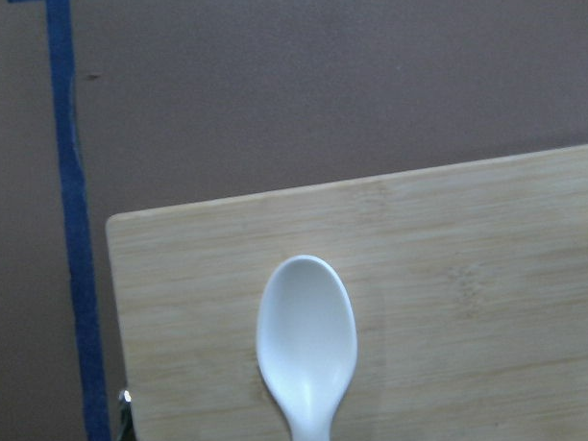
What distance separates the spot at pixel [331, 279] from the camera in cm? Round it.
approximately 15cm
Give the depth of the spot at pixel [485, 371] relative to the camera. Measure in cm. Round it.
approximately 16cm
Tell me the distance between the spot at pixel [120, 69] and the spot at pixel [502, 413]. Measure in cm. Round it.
approximately 19cm
